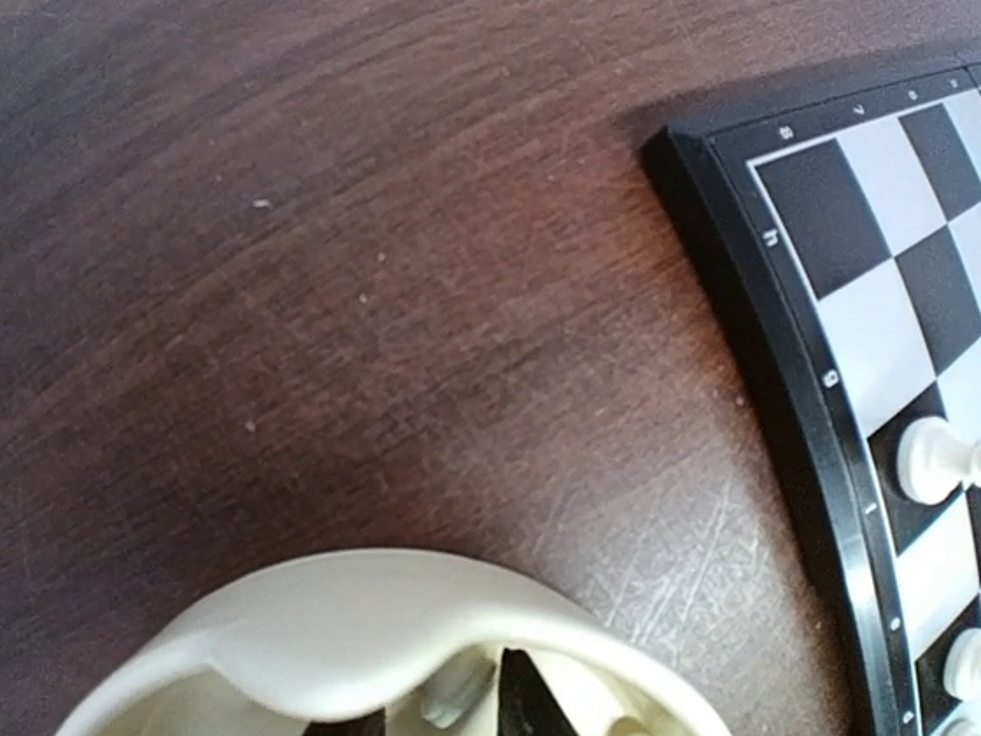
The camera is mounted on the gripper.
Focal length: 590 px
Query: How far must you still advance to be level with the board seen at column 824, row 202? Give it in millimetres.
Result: 52 millimeters
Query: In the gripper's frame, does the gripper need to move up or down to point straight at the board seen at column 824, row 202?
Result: up
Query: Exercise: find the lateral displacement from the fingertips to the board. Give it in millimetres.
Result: right: 85 millimeters
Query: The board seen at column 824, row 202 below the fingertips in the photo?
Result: no
